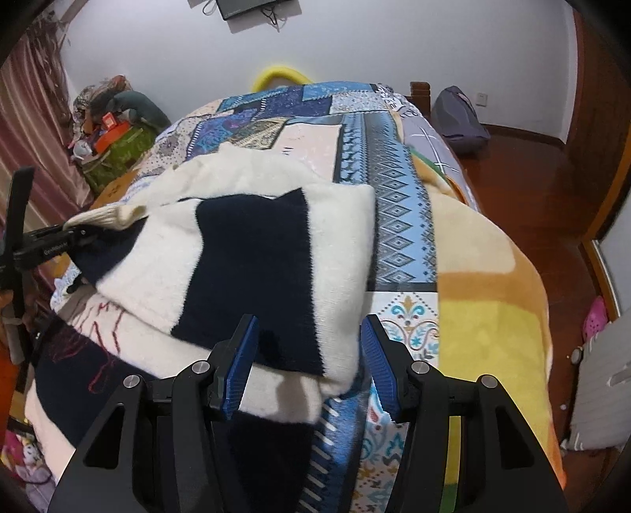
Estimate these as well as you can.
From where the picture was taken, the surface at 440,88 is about 40.9 in away.
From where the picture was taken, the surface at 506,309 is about 5.6 in away.
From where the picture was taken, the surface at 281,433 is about 4.5 in away.
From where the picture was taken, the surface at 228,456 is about 3.9 in away.
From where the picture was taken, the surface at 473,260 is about 6.5 in away.
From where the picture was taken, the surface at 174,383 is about 2.5 in away.
